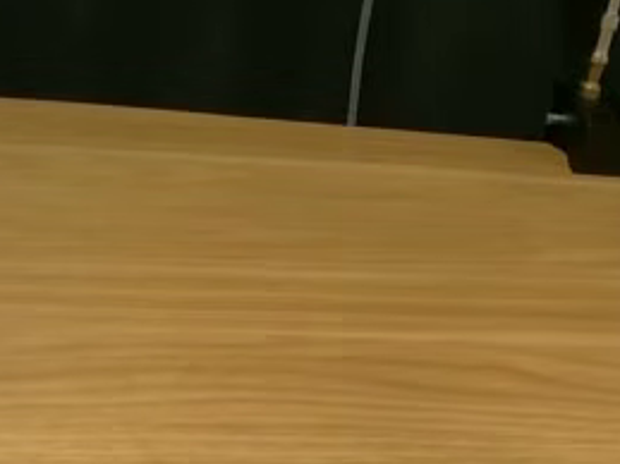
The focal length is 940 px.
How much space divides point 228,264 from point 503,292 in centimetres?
13.5

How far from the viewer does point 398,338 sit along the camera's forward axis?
1.351 feet

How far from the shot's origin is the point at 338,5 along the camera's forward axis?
65.5cm

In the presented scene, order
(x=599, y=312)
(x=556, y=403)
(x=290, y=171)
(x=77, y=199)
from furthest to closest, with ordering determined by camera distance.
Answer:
(x=290, y=171), (x=77, y=199), (x=599, y=312), (x=556, y=403)

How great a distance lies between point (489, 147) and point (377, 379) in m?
0.284

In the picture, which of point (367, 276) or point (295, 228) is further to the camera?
point (295, 228)

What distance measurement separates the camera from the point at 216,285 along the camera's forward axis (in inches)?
17.00

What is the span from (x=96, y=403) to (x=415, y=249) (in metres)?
0.199

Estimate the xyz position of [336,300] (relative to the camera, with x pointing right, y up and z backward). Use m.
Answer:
(0.012, -0.032, -0.433)

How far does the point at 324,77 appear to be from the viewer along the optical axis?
0.676m

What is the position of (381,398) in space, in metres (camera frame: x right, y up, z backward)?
(0.029, -0.067, -0.371)

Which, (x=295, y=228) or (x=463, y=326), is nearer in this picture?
(x=463, y=326)

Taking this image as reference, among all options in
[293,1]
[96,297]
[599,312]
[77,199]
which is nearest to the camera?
[96,297]

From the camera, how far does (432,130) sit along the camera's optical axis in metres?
0.698

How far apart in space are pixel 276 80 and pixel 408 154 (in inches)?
5.13

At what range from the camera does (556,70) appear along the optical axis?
68.4cm

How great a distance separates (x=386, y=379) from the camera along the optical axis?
0.383 meters

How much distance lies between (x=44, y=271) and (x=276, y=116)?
294 mm

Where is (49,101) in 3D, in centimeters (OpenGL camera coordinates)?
(-16.4, 8.1, -60.6)

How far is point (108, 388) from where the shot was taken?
358 millimetres

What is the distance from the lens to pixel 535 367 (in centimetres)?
40.2

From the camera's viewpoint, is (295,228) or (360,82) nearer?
(295,228)
